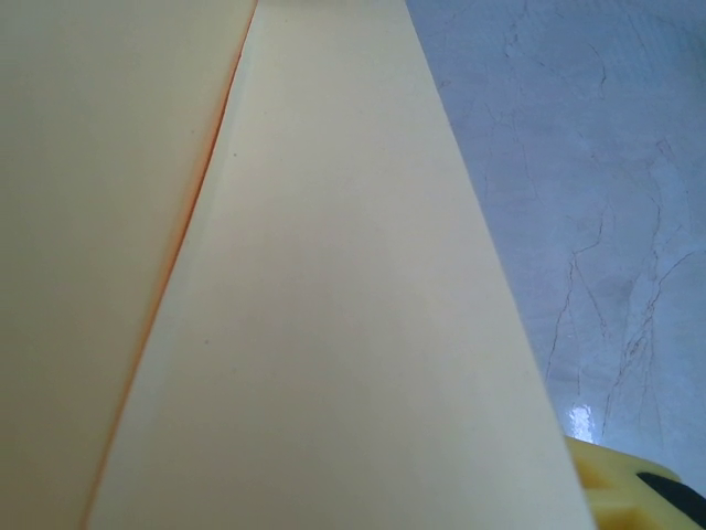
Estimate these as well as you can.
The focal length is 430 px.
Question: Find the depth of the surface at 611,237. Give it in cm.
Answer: That's 20.7 cm.

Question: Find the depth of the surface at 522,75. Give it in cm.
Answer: That's 29.7 cm.

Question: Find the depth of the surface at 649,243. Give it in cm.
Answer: That's 20.5 cm.

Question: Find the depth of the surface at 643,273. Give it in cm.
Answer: That's 19.4 cm.

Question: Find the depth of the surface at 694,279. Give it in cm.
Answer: That's 19.2 cm.

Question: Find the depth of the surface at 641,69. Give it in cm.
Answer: That's 30.5 cm.

